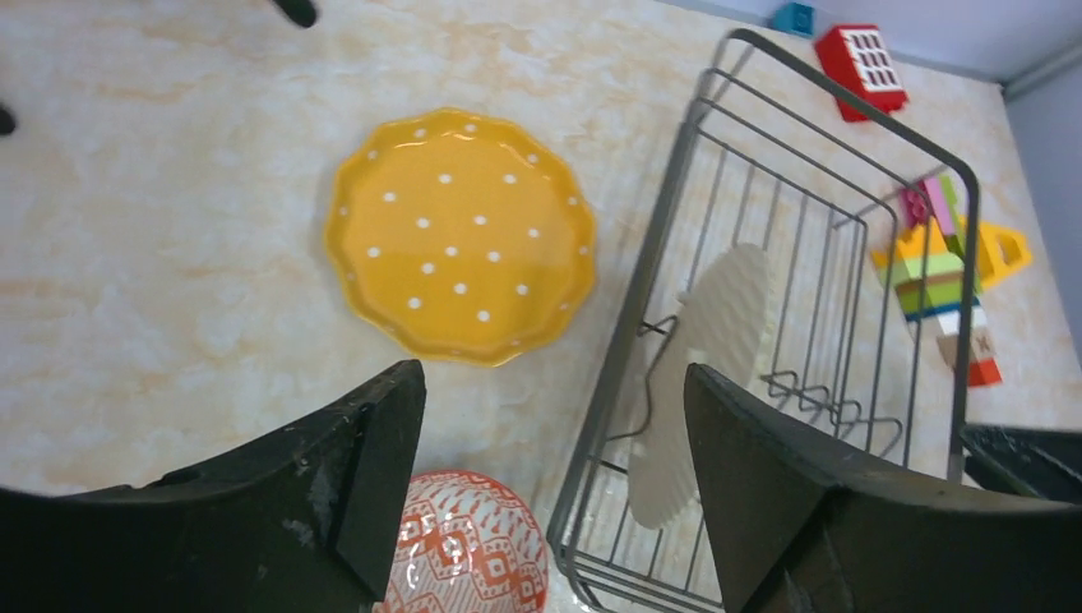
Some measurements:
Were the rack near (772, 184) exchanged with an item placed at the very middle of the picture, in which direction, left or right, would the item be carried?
right
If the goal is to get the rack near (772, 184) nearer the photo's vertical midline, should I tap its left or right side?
right
